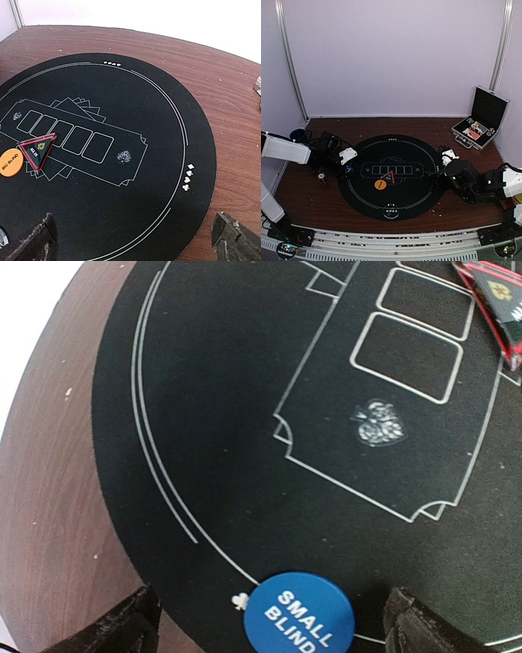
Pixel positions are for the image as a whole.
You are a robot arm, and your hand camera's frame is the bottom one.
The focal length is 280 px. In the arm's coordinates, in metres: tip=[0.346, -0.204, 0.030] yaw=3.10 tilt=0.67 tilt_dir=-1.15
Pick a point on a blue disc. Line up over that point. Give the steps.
Blue disc: at (299, 615)
Going straight down, the gripper lands at: (284, 595)
Error right in the image ≈ 0.006 m
Error up in the image ≈ -0.009 m
Image right, in the arm's axes = (cos(yaw), sin(yaw)) = (cos(3.10), sin(3.10)) = (-0.999, 0.042)
Image up, in the arm's axes = (-sin(yaw), cos(yaw)) = (-0.042, -0.999)
Move = error right × image right + error up × image up = 0.006 × (-0.999, 0.042) + (-0.009) × (-0.042, -0.999) = (-0.006, 0.009) m
Target = tip + move = (0.346, -0.204) + (-0.006, 0.009) = (0.340, -0.195) m
Distance to move = √((-0.006)² + 0.009²) = 0.011 m
Lined up before the move (within 0.02 m)? 0.011 < 0.02, so yes
